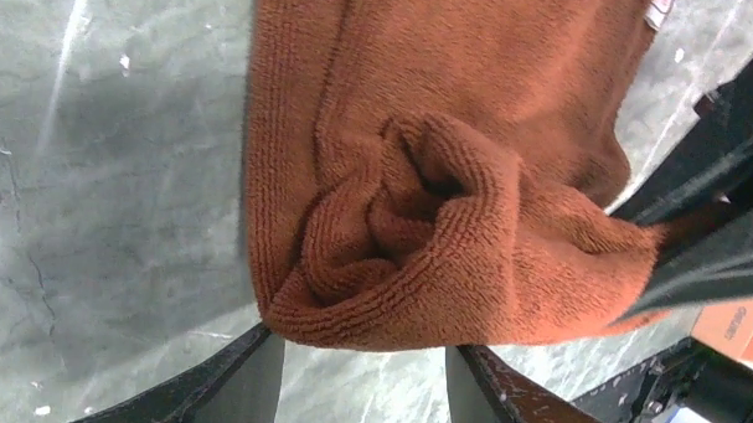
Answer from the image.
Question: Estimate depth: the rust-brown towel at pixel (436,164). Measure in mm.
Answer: about 136 mm

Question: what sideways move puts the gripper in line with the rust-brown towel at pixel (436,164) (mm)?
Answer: right 19 mm

